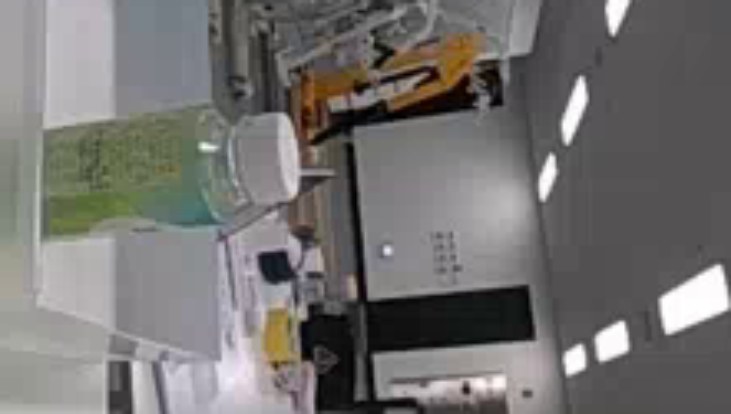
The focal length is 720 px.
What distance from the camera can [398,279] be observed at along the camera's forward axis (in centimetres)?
976.3

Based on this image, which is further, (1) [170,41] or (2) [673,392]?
(2) [673,392]

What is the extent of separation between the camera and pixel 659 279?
225.45 inches

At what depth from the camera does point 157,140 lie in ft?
1.011

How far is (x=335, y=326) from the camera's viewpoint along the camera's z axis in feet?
6.387

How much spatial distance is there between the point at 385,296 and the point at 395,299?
18.0 cm

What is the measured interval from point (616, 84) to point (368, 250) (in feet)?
14.122

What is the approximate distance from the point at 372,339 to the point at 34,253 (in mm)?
9759

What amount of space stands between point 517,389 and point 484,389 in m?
0.422

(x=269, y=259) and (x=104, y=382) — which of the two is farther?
(x=269, y=259)

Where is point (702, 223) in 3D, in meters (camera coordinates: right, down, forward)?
(2.074, 0.120, 4.835)

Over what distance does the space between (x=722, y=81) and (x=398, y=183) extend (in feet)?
18.759

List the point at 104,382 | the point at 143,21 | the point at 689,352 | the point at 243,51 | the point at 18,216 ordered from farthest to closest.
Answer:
the point at 689,352, the point at 243,51, the point at 143,21, the point at 104,382, the point at 18,216

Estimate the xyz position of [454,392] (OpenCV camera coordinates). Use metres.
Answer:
(1.171, 2.508, 9.780)

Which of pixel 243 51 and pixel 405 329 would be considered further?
pixel 405 329

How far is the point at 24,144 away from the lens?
29.4 cm

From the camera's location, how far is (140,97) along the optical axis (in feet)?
1.947

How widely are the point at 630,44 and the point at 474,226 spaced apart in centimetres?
414.4

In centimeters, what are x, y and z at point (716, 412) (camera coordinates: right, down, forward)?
(217.8, 130.4, 477.2)

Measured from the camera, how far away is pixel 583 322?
8.338 metres

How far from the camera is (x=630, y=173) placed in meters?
6.256

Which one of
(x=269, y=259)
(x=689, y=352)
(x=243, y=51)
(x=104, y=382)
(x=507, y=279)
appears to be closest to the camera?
(x=104, y=382)

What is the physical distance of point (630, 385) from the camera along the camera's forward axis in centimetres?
679.0
